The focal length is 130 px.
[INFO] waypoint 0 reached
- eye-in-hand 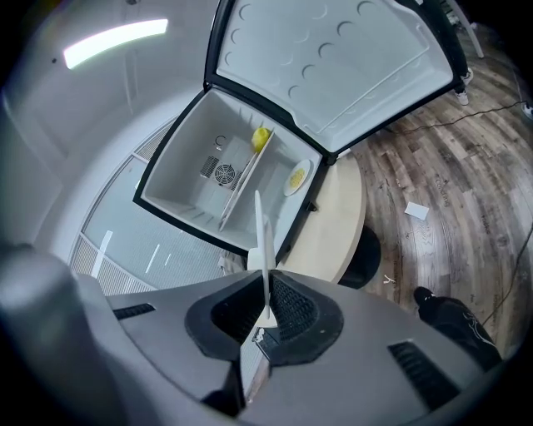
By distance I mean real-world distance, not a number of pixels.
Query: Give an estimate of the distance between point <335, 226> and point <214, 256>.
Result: 116.8 cm.
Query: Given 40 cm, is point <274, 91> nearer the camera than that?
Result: Yes.
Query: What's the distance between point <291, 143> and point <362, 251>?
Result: 89.5 cm.
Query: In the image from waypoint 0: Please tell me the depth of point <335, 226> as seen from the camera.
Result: 28.0 cm.
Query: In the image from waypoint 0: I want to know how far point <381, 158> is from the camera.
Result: 93.4 cm.
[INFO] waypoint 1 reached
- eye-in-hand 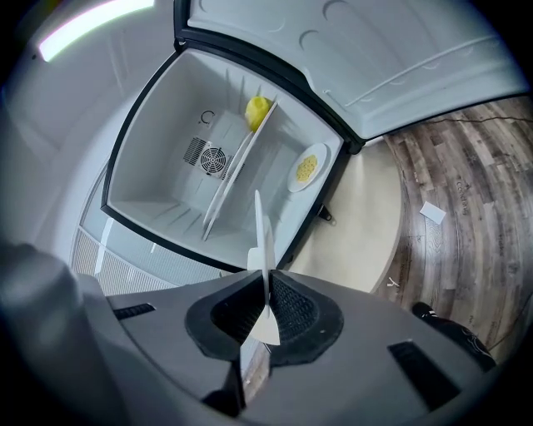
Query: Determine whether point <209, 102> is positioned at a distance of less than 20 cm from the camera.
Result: No.
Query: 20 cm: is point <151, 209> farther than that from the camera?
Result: Yes.
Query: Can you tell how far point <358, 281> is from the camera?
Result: 15.6 cm.
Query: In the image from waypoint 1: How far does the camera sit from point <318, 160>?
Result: 28.3 cm.
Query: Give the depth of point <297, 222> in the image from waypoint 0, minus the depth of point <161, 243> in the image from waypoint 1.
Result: 16.9 cm.
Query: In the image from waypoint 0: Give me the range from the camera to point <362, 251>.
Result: 76.9 cm.
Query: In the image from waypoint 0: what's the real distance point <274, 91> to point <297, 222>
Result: 36.6 cm.
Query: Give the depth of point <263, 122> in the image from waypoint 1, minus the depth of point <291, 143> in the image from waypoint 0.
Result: -15.0 cm.
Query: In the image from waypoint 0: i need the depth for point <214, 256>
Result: 112.5 cm.
